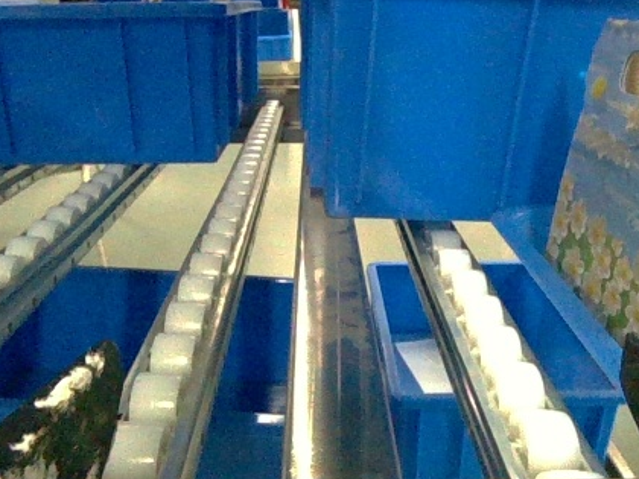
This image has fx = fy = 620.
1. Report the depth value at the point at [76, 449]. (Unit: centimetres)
8.4
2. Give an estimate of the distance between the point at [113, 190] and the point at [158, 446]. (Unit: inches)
17.0
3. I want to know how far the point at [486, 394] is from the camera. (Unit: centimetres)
29.5
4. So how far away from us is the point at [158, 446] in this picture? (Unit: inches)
10.0
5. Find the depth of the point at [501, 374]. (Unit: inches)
11.8
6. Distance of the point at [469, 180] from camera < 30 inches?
Yes.
